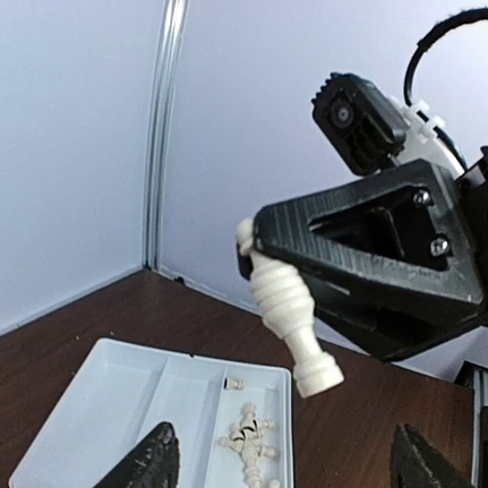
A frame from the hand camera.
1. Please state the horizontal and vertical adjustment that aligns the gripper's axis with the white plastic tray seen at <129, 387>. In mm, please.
left by 210 and down by 278
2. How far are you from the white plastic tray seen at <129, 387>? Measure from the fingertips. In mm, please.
446
